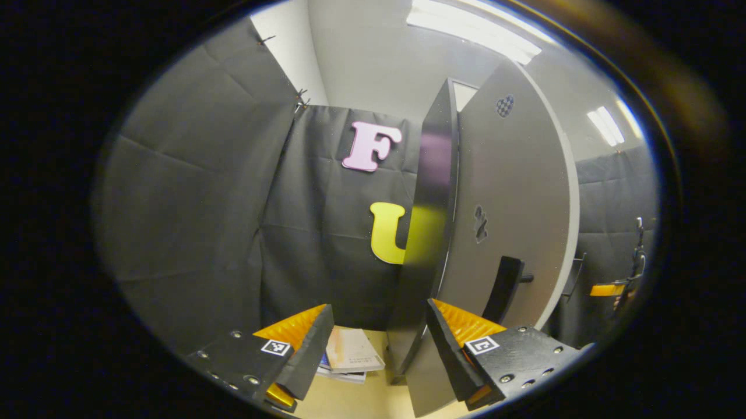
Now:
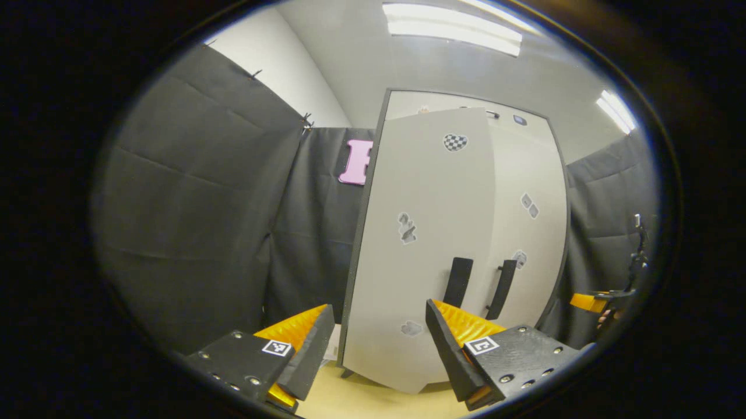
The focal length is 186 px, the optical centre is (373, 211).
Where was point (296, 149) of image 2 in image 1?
[289, 127]
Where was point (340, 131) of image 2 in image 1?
[342, 112]
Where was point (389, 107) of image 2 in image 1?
[457, 98]
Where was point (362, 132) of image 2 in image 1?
[366, 114]
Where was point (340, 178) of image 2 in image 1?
[344, 163]
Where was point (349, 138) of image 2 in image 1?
[353, 120]
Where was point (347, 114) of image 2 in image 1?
[327, 95]
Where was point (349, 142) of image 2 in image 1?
[354, 124]
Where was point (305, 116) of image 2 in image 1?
[300, 92]
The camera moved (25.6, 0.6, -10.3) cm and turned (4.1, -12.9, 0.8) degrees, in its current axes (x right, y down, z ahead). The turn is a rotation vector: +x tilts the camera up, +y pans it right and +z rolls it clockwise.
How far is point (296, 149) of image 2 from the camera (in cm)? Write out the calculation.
In image 1: (289, 127)
Lens distortion: too large to triangulate
Depth by eye ~ 118.2 cm
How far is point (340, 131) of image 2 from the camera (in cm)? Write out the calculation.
In image 1: (342, 112)
Lens distortion: too large to triangulate
Depth by eye ~ 117.0 cm
